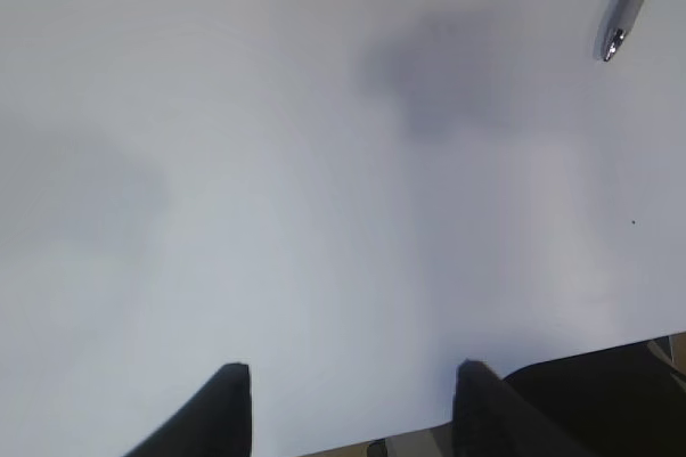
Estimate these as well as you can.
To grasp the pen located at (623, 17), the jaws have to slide right.
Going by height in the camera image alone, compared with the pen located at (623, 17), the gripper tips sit lower.
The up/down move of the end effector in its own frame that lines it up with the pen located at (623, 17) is 8.2 centimeters up.
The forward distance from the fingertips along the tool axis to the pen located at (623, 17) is 22.7 centimeters.
